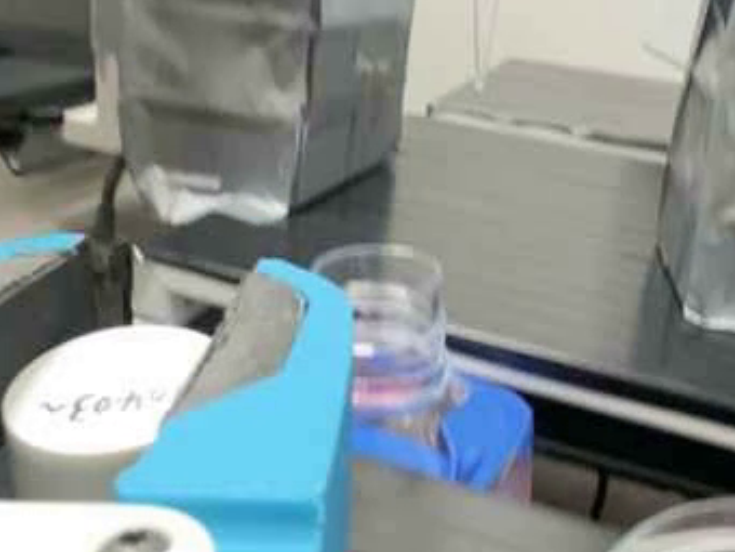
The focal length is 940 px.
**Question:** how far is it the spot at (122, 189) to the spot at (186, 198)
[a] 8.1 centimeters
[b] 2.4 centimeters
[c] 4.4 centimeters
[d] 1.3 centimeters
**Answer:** [a]

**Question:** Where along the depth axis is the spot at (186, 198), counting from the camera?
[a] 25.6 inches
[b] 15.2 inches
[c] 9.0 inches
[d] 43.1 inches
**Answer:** [b]

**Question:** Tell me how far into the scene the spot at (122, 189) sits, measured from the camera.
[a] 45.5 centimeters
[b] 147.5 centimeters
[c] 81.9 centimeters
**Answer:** [a]

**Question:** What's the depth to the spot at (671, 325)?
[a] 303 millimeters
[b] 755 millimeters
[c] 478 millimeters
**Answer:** [a]

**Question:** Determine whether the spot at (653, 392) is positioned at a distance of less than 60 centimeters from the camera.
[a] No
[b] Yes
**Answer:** [b]

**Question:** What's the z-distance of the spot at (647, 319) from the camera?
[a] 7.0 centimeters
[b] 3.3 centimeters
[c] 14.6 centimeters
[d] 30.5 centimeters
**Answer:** [d]

